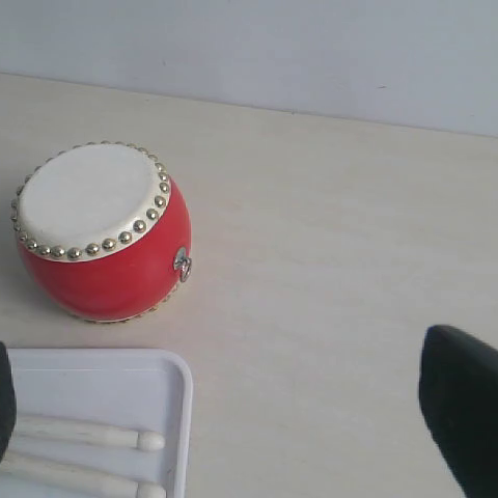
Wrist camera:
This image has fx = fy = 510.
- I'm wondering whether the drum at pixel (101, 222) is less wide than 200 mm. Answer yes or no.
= Yes.
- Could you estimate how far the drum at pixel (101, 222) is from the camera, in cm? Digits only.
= 36.7
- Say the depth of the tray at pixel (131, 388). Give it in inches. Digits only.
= 15.5
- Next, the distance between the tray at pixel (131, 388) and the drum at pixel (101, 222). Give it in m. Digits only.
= 0.131
